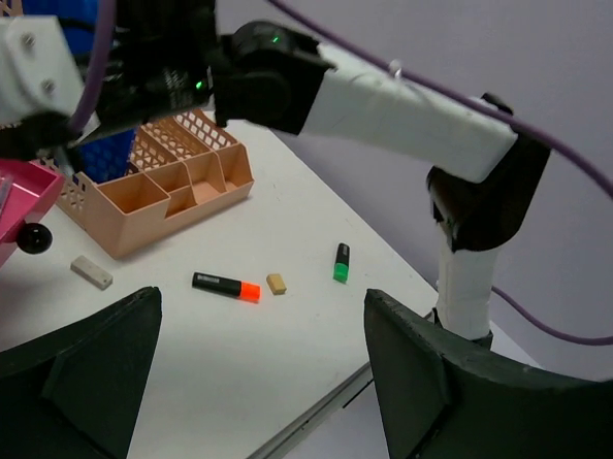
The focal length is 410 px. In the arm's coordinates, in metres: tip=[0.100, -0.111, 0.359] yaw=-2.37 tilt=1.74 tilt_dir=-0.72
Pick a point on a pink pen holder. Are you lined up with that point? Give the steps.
Pink pen holder: pixel (36, 188)
Where the gripper would land if it went straight down: below the image
Error right in the image: about -0.182 m
Error up in the image: about 0.268 m
Image right, in the arm's axes = (cos(yaw), sin(yaw)) = (cos(-2.37), sin(-2.37)) = (-0.717, -0.697)
Image up, in the arm's axes = (-sin(yaw), cos(yaw)) = (0.697, -0.717)
Move = error right * image right + error up * image up = -0.182 * (-0.717, -0.697) + 0.268 * (0.697, -0.717) = (0.317, -0.065) m
Goal = tip + move = (0.100, -0.111) + (0.317, -0.065) = (0.417, -0.176) m
Length of the move = sqrt(0.317^2 + (-0.065)^2) = 0.324 m
Lined up (within 0.02 m)? 0.324 >= 0.02, so no
